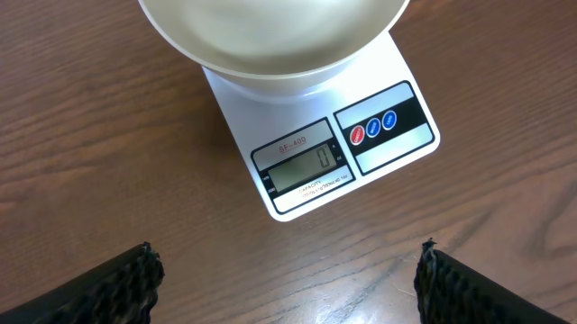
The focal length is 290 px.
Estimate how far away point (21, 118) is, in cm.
26.0
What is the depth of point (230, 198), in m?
0.248
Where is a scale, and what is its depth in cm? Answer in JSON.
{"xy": [323, 139], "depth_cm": 23.3}
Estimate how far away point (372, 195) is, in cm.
24.6
